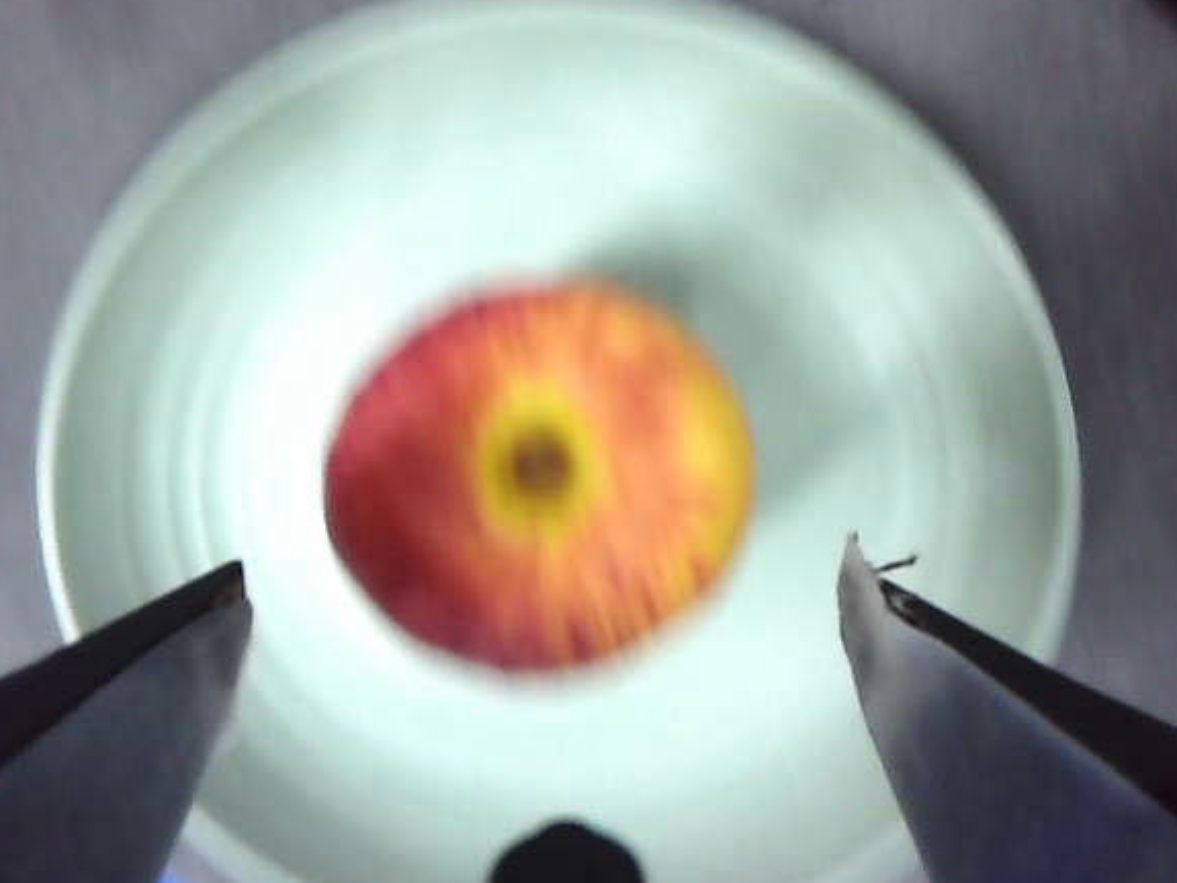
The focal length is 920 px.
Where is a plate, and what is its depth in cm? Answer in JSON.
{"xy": [248, 226], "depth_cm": 19.6}
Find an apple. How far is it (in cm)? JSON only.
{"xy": [537, 472], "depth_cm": 13.6}
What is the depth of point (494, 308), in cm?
13.7
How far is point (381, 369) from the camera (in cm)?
13.7
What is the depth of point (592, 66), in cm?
18.3
